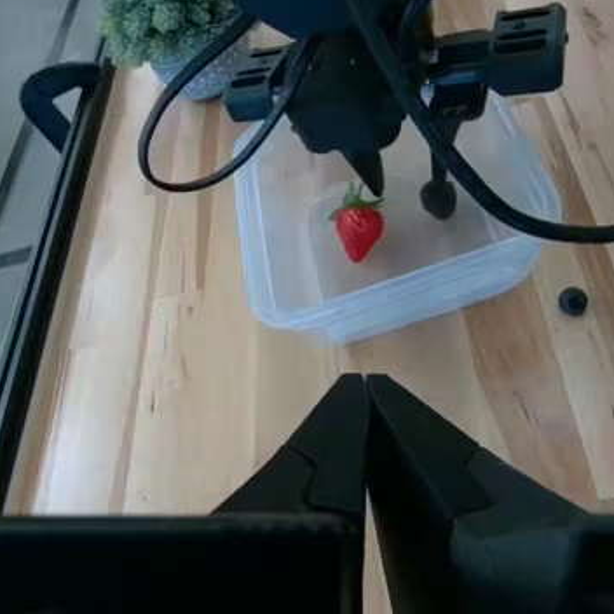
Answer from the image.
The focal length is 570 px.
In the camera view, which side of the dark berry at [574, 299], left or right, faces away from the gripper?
Right.
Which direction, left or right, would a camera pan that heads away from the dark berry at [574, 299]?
Left.
